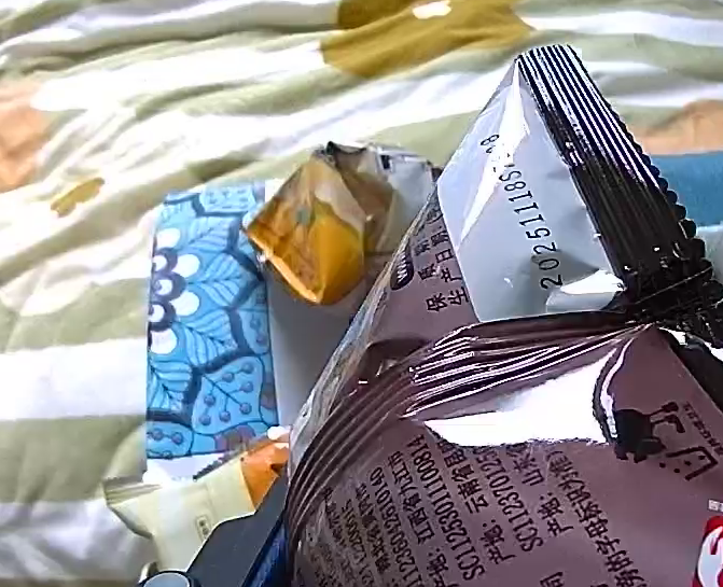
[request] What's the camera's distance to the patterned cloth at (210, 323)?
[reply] About 35.0 cm from the camera.
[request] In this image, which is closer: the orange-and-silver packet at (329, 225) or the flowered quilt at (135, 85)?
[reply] The orange-and-silver packet, by the look of it.
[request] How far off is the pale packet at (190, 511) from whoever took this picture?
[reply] That's 22.6 cm.
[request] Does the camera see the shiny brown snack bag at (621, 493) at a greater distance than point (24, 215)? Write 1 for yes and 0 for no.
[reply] 0
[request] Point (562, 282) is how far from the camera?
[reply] I'd say 8.1 cm.
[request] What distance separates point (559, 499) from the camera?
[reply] The depth is 6.6 cm.
